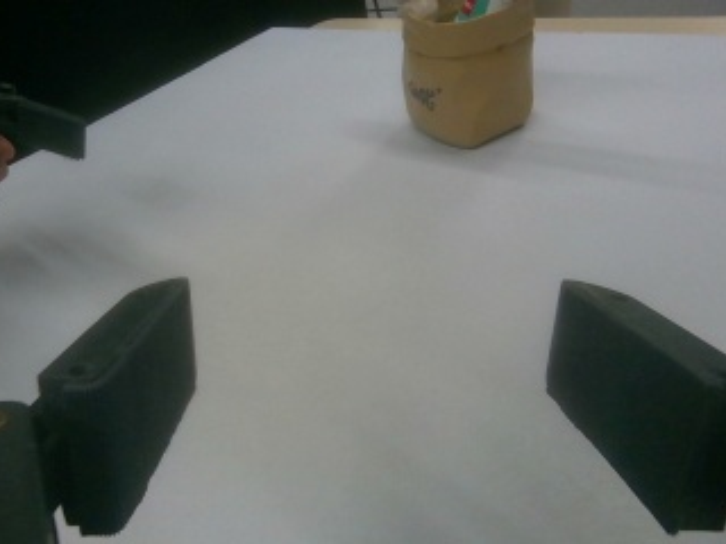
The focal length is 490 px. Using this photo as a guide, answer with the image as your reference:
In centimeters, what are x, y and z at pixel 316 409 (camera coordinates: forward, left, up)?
(19.2, 1.9, -5.4)

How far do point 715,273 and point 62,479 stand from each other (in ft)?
0.768

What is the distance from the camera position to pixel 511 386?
0.185 meters

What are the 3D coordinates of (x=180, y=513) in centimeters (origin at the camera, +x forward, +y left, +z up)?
(16.9, 6.5, -8.5)

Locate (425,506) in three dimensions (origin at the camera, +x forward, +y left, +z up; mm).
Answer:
(158, -19, -75)

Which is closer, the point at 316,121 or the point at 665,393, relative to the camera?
the point at 665,393

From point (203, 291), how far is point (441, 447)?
0.497ft

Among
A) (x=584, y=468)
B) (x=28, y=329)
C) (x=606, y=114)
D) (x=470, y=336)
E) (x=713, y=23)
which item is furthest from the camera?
(x=713, y=23)

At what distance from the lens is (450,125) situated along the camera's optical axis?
1.012 feet

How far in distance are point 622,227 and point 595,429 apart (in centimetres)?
17.6

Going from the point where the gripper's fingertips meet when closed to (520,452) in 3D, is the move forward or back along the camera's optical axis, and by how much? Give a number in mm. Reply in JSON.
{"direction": "forward", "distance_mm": 53}

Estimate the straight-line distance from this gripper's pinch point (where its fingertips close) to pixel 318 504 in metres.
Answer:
0.089

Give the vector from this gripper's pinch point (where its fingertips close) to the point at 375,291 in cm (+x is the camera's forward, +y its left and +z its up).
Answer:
(12.3, -0.5, -0.3)

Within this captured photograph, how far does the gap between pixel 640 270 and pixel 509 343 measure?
68mm

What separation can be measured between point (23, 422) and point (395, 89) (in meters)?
0.397

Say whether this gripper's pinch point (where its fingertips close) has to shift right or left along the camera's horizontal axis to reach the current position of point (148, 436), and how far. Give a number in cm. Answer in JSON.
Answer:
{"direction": "left", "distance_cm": 3.3}

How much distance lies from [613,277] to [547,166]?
94mm

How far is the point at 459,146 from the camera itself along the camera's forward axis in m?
0.316

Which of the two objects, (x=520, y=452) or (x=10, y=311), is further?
(x=10, y=311)

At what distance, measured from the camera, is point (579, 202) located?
257mm

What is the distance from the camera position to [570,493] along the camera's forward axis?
15.4 centimetres

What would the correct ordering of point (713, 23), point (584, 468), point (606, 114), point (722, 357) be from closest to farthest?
point (722, 357) < point (584, 468) < point (606, 114) < point (713, 23)

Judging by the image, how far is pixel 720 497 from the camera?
0.070 meters

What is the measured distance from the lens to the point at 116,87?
1.182 meters

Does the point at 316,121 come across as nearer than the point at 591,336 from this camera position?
No

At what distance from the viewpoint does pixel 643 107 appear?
0.315 metres

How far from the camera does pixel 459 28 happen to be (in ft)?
0.872
